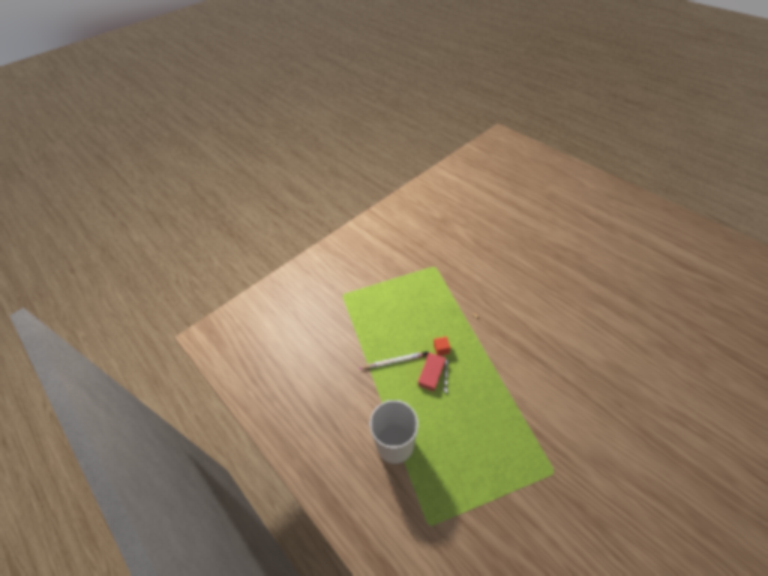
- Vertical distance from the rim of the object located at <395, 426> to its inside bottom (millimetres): 97 mm
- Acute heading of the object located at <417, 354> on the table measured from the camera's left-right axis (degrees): 13°
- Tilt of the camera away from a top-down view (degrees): 38°
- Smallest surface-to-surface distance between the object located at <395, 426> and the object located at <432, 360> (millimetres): 83 mm
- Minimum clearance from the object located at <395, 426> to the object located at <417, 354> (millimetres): 117 mm
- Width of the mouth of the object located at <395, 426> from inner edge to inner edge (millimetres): 71 mm
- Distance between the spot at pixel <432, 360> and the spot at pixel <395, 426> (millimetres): 143 mm
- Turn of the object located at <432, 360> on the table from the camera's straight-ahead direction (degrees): 26°
